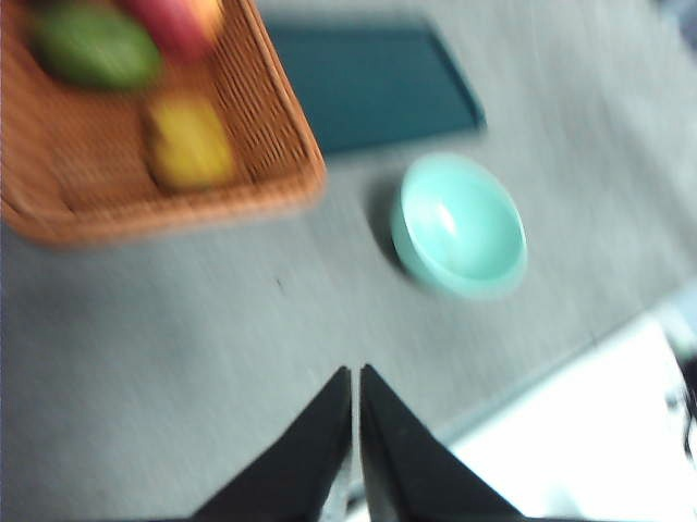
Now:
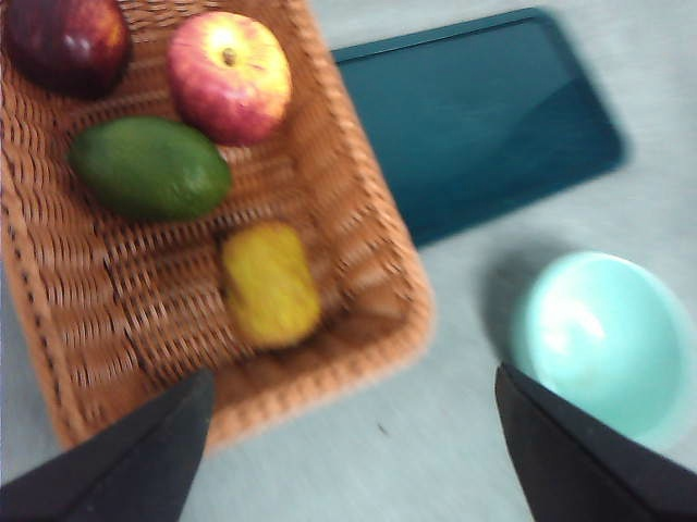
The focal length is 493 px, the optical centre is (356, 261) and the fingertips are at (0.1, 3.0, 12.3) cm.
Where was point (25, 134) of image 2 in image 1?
out of view
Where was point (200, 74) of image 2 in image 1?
out of view
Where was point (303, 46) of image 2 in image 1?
out of view
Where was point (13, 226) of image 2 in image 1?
out of view
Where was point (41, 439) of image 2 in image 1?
out of view
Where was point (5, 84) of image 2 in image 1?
out of view
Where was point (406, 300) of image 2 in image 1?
[301, 155]
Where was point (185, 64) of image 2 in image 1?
out of view
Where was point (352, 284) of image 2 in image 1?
[256, 159]
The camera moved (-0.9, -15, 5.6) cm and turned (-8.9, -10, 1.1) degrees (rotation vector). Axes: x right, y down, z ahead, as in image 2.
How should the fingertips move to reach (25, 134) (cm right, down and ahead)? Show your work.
In image 1: out of view, so can't triangulate
Estimated depth ≈ 26.3 cm
Right of the camera = (x − centre x) × depth / focal length = (25 − 356) × 26.3 / 493 = -17.7 cm
Down from the camera = (y − centre y) × depth / focal length = (134 − 261) × 26.3 / 493 = -6.8 cm
Offset = (right, down, depth) − fingertips = (-17.7, -6.8, 26.3) − (0.1, 3.0, 12.3) = (-17.8, -9.8, 14.0) cm
Between the fingers? no
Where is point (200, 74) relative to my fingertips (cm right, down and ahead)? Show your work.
In image 1: out of view, so can't triangulate
Estimated depth ≈ 26.7 cm
Right of the camera = (x − centre x) × depth / focal length = (200 − 356) × 26.7 / 493 = -8.4 cm
Down from the camera = (y − centre y) × depth / focal length = (74 − 261) × 26.7 / 493 = -10.1 cm
Offset = (right, down, depth) − fingertips = (-8.4, -10.1, 26.7) − (0.1, 3.0, 12.3) = (-8.5, -13.1, 14.4) cm
Between the fingers? no
